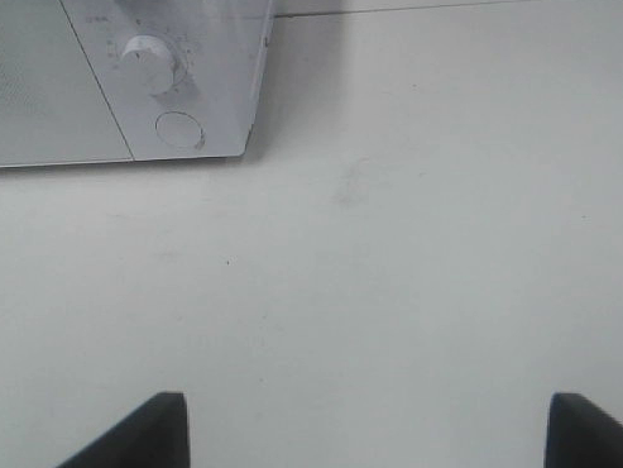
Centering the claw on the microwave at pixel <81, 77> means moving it 0.201 meters to the left and 0.038 meters up.
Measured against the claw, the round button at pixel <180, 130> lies left.
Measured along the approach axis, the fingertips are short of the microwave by 0.385 meters.
